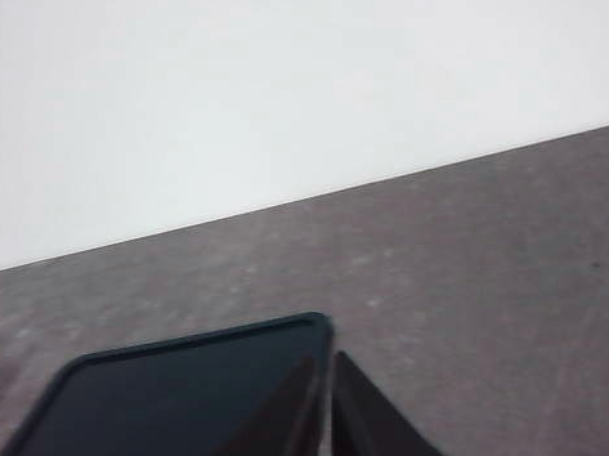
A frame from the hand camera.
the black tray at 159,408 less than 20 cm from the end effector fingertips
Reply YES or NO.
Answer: NO
